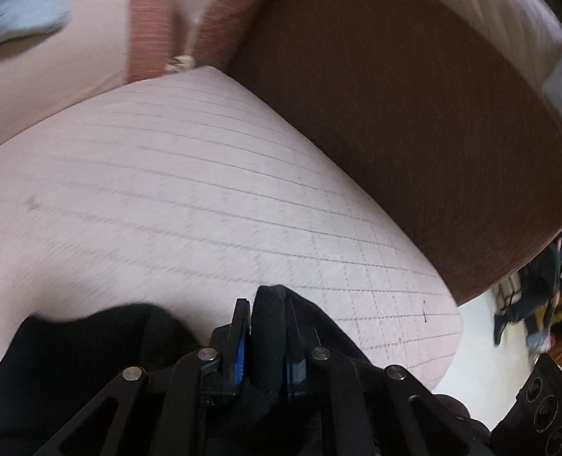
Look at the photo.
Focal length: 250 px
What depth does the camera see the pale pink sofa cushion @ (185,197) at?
24.6 cm.
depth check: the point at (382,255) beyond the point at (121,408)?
Yes.
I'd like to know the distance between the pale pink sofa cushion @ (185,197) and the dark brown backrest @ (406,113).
34.9 cm.
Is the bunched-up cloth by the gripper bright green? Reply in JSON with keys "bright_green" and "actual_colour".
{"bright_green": false, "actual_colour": "black"}
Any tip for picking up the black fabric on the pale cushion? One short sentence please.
Pinch a raised fold of the fabric and lift slowly so it doesn't slip or snag.
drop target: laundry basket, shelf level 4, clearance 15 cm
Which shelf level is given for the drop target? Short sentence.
The drop target is on shelf level 4.
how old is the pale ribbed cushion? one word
Unknown
